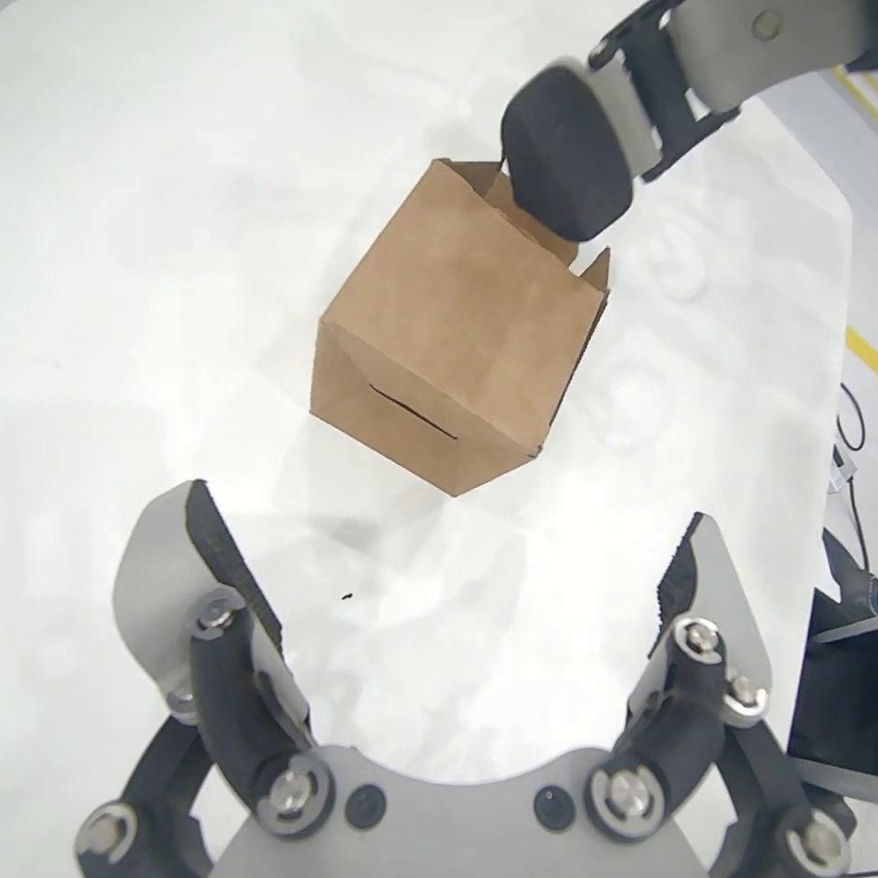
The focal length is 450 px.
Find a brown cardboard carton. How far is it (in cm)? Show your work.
Pixel: (448, 350)
Edge pixels: (359, 262), (568, 384)
Size in pixels = √((568 - 359)² + (384 - 262)²) = 242 px
Actual size ≈ 8.0 cm
Distance from the camera = focal length × actual size / size in pixels = 450 × 8.0 / 242 = 14.9 cm
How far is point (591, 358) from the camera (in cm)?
27.5
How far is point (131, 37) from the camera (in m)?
0.197
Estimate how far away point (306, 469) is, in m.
0.198
